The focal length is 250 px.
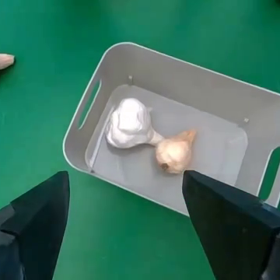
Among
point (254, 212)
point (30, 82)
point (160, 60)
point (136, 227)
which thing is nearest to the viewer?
point (254, 212)

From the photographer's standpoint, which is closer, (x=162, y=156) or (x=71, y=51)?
(x=162, y=156)

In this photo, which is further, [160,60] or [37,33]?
[37,33]

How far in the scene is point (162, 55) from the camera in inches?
10.09

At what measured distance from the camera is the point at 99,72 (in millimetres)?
254

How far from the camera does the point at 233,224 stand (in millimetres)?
77

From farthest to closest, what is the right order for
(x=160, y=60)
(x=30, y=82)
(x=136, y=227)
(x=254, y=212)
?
(x=30, y=82), (x=136, y=227), (x=160, y=60), (x=254, y=212)

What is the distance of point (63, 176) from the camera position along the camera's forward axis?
96mm

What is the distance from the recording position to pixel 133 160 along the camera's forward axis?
0.31m

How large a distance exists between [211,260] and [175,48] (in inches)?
12.17

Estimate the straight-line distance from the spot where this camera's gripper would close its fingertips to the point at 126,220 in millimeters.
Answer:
200

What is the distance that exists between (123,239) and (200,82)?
0.638 feet

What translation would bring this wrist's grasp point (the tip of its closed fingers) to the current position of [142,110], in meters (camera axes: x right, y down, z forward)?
(0.008, -0.052, 0.159)

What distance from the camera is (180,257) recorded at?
291 mm

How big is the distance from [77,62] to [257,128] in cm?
23.6

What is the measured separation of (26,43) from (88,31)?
88 mm

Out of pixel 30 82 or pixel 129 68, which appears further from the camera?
pixel 30 82

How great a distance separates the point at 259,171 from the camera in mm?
277

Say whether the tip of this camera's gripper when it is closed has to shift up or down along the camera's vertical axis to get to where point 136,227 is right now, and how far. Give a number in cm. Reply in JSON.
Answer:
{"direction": "down", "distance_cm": 8.2}

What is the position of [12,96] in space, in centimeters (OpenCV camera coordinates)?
(-17.0, -5.9, 31.7)

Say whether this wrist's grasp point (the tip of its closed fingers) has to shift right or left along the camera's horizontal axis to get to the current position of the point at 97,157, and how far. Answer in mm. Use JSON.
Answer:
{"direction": "left", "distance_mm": 46}

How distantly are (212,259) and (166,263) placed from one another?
22.2cm

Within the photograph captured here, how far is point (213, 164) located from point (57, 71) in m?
0.23

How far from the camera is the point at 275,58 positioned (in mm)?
358

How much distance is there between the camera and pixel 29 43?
33.6cm

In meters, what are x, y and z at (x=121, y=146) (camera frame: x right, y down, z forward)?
(-0.021, 0.007, 0.278)

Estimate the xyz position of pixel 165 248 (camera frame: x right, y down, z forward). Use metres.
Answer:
(0.028, 0.124, 0.292)
